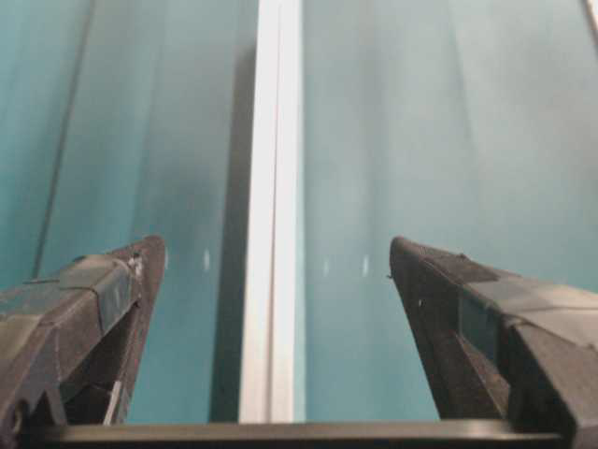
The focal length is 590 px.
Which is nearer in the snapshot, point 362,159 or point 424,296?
point 424,296

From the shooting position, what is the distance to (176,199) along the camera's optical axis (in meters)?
0.468

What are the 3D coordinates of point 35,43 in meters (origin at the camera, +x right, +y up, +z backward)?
(-0.234, 0.164, -0.548)

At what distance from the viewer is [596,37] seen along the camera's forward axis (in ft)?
1.909

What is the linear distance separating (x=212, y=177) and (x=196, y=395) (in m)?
0.173

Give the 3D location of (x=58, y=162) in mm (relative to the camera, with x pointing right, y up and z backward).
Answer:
(-187, 47, -481)

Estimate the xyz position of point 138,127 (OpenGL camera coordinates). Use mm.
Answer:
(-127, 79, -502)

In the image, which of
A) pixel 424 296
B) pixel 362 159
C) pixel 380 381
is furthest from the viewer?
pixel 362 159

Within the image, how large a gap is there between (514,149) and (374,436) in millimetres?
472

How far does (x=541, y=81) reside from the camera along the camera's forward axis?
547 millimetres

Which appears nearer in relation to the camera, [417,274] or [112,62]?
[417,274]

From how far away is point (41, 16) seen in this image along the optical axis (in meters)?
0.565

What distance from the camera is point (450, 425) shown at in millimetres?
80

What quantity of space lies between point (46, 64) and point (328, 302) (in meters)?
0.336

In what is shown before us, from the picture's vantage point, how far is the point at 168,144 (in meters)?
0.495

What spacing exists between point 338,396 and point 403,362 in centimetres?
5.1

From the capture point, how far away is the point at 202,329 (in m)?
0.417

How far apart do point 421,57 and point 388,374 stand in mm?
303

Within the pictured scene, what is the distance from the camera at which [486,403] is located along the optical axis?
116 millimetres

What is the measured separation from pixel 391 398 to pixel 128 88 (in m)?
0.340

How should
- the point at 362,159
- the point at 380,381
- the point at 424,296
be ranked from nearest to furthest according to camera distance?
the point at 424,296
the point at 380,381
the point at 362,159

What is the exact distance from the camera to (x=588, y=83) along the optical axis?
0.550 metres
